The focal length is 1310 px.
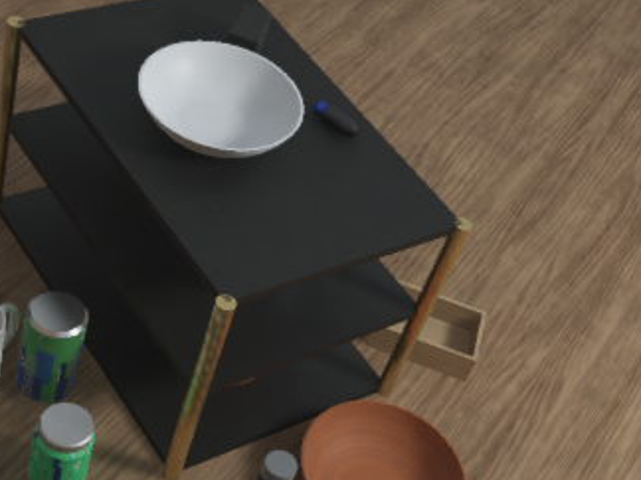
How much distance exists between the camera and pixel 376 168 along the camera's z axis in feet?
4.680

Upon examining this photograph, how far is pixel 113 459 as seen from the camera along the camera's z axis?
141.5 cm

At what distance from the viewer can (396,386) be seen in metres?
1.602

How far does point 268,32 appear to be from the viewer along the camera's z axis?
155.2 cm

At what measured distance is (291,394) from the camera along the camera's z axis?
5.032 ft

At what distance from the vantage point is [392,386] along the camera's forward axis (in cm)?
157.4

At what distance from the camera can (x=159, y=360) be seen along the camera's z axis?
1516 millimetres

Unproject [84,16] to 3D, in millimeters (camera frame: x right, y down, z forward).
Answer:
(-268, -254, 1481)

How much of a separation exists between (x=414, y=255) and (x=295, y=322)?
1.283 ft

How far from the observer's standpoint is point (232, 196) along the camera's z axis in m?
1.334

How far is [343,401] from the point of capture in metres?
1.548

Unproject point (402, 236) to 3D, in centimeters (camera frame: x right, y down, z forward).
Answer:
(8.4, -0.4, 136.0)

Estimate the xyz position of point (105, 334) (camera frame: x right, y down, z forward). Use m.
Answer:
(-0.251, 0.111, 1.521)
